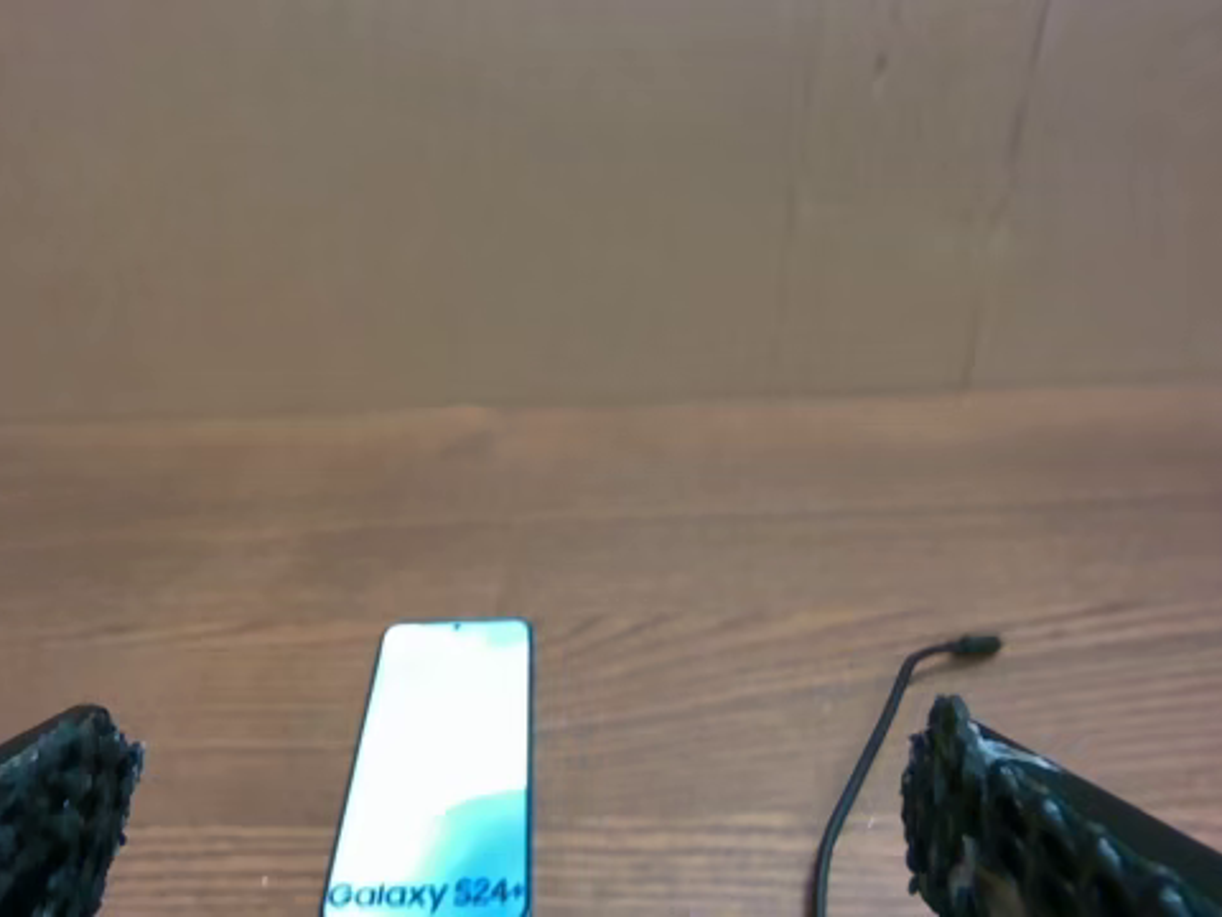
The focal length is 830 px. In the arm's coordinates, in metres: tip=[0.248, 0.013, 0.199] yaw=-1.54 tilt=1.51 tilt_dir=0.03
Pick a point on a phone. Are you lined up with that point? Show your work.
Phone: pixel (434, 841)
Spot straight below the gripper: below the picture
Error right in the picture ≈ -0.041 m
Error up in the picture ≈ 0.132 m
Picture right, in the arm's axes = (cos(yaw), sin(yaw)) = (cos(-1.54), sin(-1.54)) = (0.031, -1.000)
Picture up, in the arm's axes = (-sin(yaw), cos(yaw)) = (1.000, 0.031)
Move = error right × picture right + error up × picture up = -0.041 × (0.031, -1.000) + 0.132 × (1.000, 0.031) = (0.131, 0.045) m
Goal = tip + move = (0.248, 0.013) + (0.131, 0.045) = (0.379, 0.058) m
Distance to move = √(0.131² + 0.045²) = 0.139 m
Lined up (within 0.02 m)? 0.139 ≥ 0.02, so no
